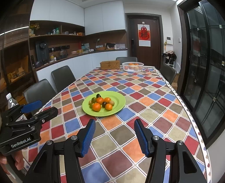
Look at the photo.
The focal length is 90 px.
In this picture, how far from the camera is the white basket at (133,66), in centimeters? 89.9 cm
distance camera the surface at (126,120)
In centimeters, please. 33.8 cm
What is the Euclidean distance between the white basket at (133,66) and the green plate at (118,100), in centimeters? 57.4 cm
Of the green plate at (118,100) and the surface at (145,70), which one is farther from the camera? the surface at (145,70)
In this picture, how far from the camera is the surface at (125,112), in centimeters? 38.0 cm
Say which is more distant from the camera: the surface at (129,33) or the surface at (91,48). the surface at (91,48)
The surface at (145,52) — depth, in centimeters? 219.1 cm
